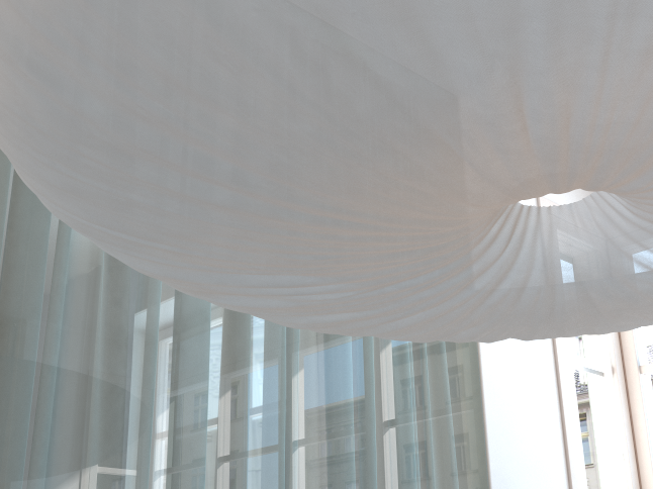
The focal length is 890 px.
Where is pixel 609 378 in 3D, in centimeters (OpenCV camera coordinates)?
(660, 313, 2080)

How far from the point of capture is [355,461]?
7.87ft

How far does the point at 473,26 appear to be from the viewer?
74 centimetres

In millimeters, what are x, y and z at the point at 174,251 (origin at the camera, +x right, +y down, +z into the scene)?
(-201, 9, 1180)

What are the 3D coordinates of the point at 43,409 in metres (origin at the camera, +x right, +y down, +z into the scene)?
(-0.58, 0.34, 1.83)

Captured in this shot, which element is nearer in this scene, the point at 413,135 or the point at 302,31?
the point at 302,31

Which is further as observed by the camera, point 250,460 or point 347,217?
point 250,460

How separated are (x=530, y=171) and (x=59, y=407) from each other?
1.27 m

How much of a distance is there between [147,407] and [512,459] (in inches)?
54.8

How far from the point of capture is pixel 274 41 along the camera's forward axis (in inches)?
30.6

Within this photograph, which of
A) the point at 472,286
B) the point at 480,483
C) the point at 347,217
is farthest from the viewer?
the point at 480,483

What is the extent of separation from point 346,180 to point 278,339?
143cm

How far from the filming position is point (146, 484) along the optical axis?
194cm

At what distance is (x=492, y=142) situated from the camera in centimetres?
88

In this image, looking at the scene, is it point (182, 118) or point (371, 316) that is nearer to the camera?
point (182, 118)

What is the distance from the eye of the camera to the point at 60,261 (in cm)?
196

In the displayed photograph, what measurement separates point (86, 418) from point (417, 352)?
115 cm

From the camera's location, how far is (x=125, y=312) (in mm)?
2035

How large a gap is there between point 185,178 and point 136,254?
0.97 ft

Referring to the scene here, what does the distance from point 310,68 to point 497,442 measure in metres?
2.29

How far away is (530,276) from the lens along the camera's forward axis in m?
1.28

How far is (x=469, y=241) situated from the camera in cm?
118

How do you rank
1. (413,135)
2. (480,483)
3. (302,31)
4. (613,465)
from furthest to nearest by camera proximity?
(613,465) → (480,483) → (413,135) → (302,31)
